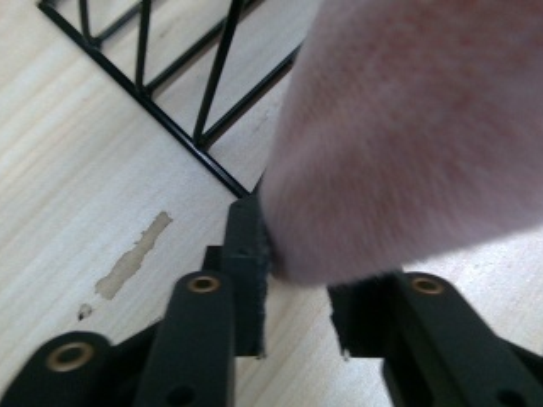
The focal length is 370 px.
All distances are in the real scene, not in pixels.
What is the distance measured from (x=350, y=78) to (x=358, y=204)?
0.067ft

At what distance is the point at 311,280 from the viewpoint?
0.09 meters

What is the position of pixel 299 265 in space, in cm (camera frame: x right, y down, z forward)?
(0.7, 1.5, 8.8)

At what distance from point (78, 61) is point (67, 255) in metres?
0.08

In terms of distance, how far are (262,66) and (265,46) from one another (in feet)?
0.03

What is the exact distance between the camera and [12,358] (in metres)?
0.13

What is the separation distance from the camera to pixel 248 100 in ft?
0.50

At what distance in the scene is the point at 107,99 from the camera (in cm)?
15.3

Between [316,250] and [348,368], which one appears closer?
[316,250]

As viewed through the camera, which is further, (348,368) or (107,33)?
(107,33)

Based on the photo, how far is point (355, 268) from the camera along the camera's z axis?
0.07m

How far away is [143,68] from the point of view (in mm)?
147

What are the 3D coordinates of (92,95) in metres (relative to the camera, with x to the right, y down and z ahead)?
(-0.076, -0.046, 0.153)

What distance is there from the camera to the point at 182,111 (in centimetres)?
15.3

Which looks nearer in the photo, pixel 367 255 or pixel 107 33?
pixel 367 255

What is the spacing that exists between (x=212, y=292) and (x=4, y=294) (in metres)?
0.11

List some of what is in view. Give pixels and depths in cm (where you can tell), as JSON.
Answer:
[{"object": "cloth", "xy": [450, 128]}, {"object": "pale scuff", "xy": [133, 255], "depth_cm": 14.0}]

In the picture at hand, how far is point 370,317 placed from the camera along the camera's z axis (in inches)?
3.19
